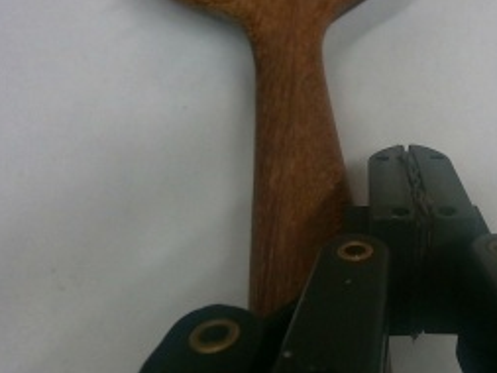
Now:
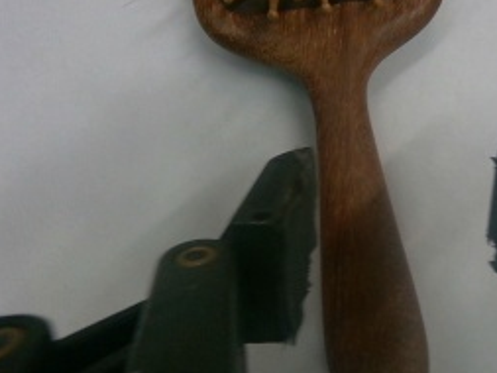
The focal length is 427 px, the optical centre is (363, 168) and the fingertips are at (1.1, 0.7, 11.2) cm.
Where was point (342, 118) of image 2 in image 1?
[285, 65]
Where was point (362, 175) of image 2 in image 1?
[307, 134]
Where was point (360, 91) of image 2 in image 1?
[312, 36]
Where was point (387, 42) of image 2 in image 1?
out of view
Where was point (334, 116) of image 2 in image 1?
[277, 63]
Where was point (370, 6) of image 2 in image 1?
out of view
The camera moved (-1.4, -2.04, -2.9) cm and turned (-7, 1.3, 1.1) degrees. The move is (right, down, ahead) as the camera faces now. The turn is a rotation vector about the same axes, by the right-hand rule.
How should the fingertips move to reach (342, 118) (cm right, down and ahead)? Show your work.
Same point in image 1: (285, 65)
Lens distortion: small
With the camera's turn undone = (285, 65) rotated by (7, -1.3, -1.1) degrees = (269, 9)
Disparity in y = 9 − 118 = -109 px
Pixels from centre = 9 − 168 = -159 px
Depth = (focal length × move down − pixels from centre × move ahead) / disparity = (427 × (-2.04) − (-159) × (-2.9)) / (-109) = (-871.08 − 461.1) / (-109) = -1332.18 / (-109) = 12.2 cm
Right of the camera = (x − centre x) × depth / focal length = (342 − 363) × 12.2 / 427 = -0.6 cm
Down from the camera = (y − centre y) × depth / focal length = (118 − 168) × 12.2 / 427 = -1.4 cm
Offset = (right, down, depth) − fingertips = (-0.6, -1.4, 12.2) − (1.1, 0.7, 11.2) = (-1.7, -2.1, 1.0) cm
Would closing now pinch that exact spot? no
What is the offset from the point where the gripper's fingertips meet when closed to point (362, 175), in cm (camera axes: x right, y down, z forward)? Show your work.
Same point in image 1: (307, 134)
Lens distortion: small
With the camera's turn undone = (307, 134) rotated by (7, -1.3, -1.1) degrees = (295, 82)
Disparity in y = 82 − 175 = -93 px
Pixels from centre = 82 − 168 = -86 px
Depth = (focal length × move down − pixels from centre × move ahead) / disparity = (427 × (-2.04) − (-86) × (-2.9)) / (-93) = (-871.08 − 249.4) / (-93) = -1120.48 / (-93) = 12.0 cm
Right of the camera = (x − centre x) × depth / focal length = (362 − 363) × 12.0 / 427 = 0.0 cm
Down from the camera = (y − centre y) × depth / focal length = (175 − 168) × 12.0 / 427 = 0.2 cm
Offset = (right, down, depth) − fingertips = (0.0, 0.2, 12.0) − (1.1, 0.7, 11.2) = (-1.1, -0.5, 0.8) cm
Would closing now pinch that exact spot? maybe
